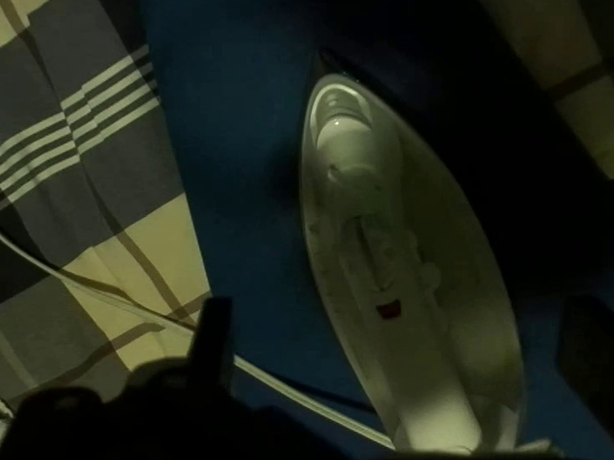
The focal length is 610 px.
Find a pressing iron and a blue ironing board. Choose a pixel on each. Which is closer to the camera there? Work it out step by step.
Pressing iron: at (473, 271), depth ≈ 36.7 cm
Blue ironing board: at (247, 154), depth ≈ 41.3 cm
Comparison: 36.7 < 41.3
Closer: pressing iron
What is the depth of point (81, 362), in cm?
51.3
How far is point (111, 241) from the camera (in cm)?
46.4
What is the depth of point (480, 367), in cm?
37.6
